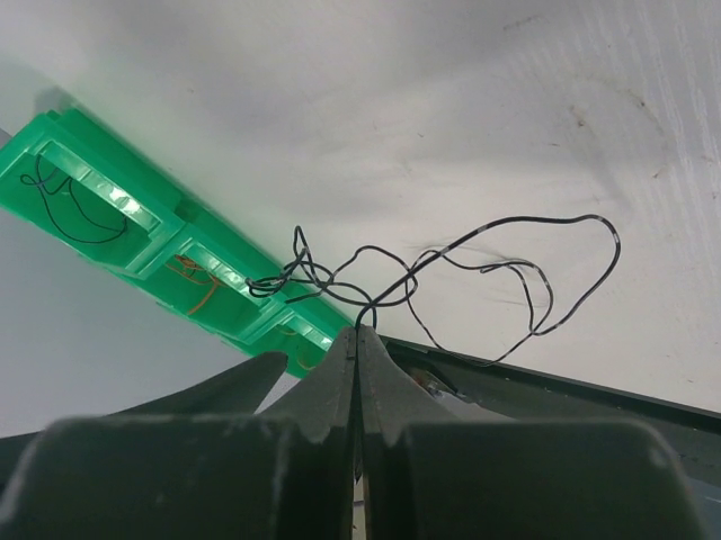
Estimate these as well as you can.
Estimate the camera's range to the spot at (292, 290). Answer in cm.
43.1 centimeters
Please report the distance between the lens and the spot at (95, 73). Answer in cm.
25.8 centimeters
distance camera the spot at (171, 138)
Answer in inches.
11.3 inches
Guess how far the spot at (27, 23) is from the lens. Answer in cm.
24.5 centimeters
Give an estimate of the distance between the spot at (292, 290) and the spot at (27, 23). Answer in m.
0.271 meters
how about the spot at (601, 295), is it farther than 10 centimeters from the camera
yes
